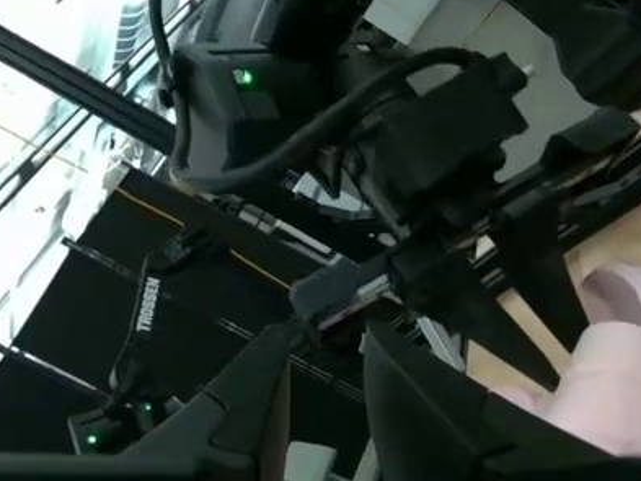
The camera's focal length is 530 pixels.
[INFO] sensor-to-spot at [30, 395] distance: 1.97 metres.
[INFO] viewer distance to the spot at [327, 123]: 0.27 metres.
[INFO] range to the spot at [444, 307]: 0.26 metres.
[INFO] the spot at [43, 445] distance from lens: 1.90 metres.
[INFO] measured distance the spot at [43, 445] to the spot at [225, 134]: 2.11 metres.
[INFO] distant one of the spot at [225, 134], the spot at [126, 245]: The spot at [126, 245].
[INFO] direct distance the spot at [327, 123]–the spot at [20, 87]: 3.72 metres.
